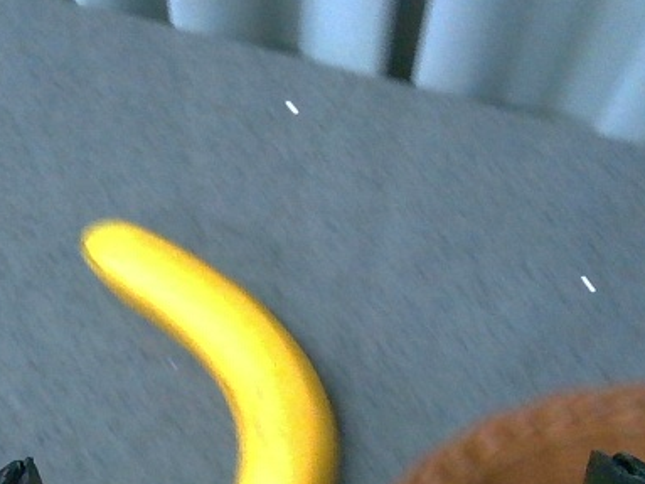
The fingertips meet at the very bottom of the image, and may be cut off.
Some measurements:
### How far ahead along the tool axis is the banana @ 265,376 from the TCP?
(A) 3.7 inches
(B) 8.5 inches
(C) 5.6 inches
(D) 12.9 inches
C

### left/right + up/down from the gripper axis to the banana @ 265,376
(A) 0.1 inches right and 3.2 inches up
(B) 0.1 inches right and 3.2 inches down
B

